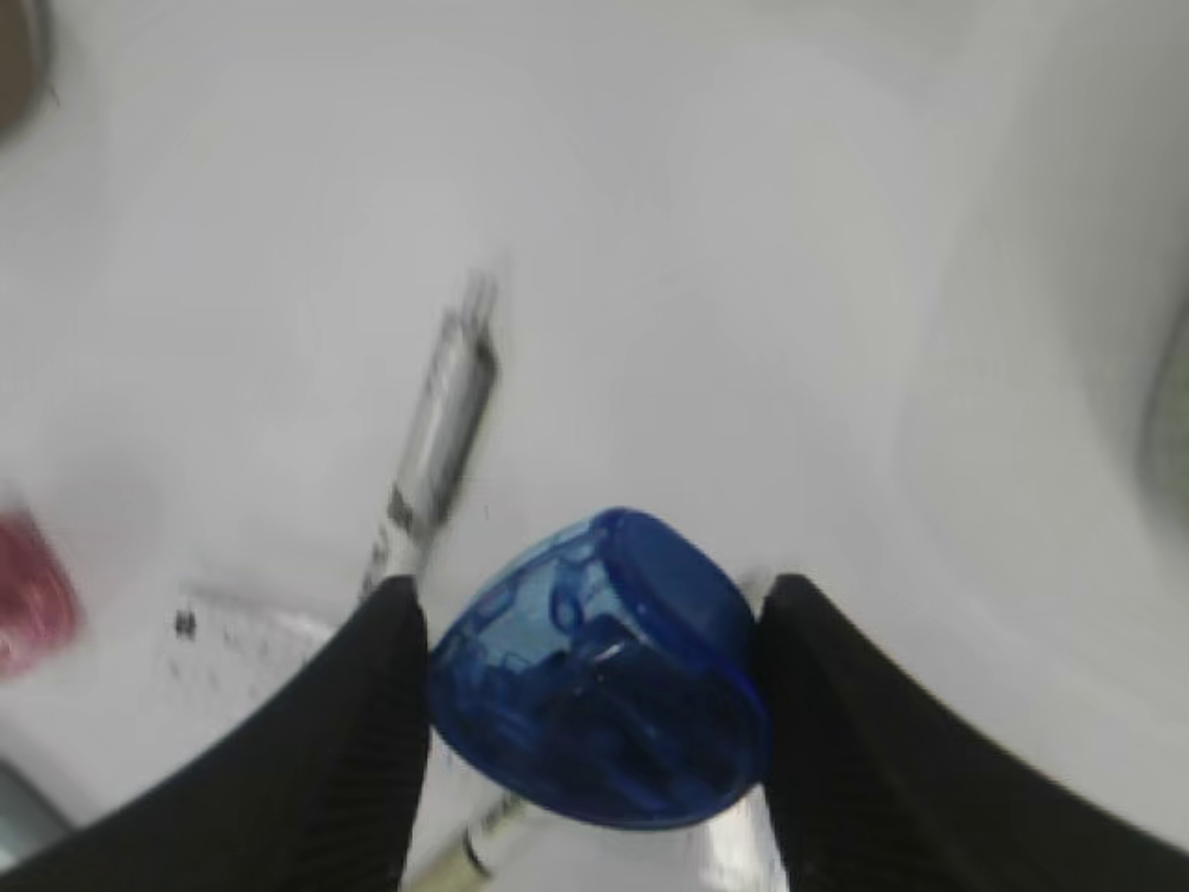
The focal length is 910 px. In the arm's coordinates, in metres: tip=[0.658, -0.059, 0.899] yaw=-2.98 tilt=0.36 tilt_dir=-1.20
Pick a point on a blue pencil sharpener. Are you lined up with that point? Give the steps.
Blue pencil sharpener: at (601, 668)
Where the gripper would land: (589, 601)
Gap right in the image ≈ 0.002 m
Gap up in the image ≈ -0.002 m
Image right, in the arm's axes = (cos(yaw), sin(yaw)) = (cos(-2.98), sin(-2.98)) = (-0.987, -0.161)
Image up, in the arm's axes = (-sin(yaw), cos(yaw)) = (0.161, -0.987)
Move = gap right * image right + gap up * image up = 0.002 * (-0.987, -0.161) + (-0.002) * (0.161, -0.987) = (-0.002, 0.002) m
Goal = tip + move = (0.658, -0.059) + (-0.002, 0.002) = (0.656, -0.057) m
Length of the move = sqrt((-0.002)^2 + 0.002^2) = 0.003 m
Lined up (within 0.02 m)? 0.003 < 0.02, so yes
